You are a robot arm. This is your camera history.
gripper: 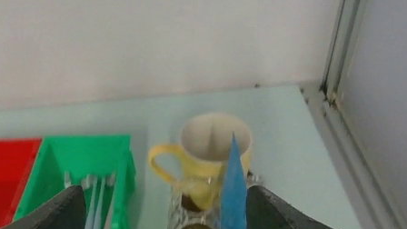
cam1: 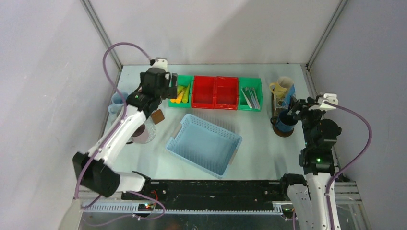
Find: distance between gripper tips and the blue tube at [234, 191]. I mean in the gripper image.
22.4 centimetres in a straight line.
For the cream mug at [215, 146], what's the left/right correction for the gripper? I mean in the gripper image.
It comes to 6.0 centimetres right.
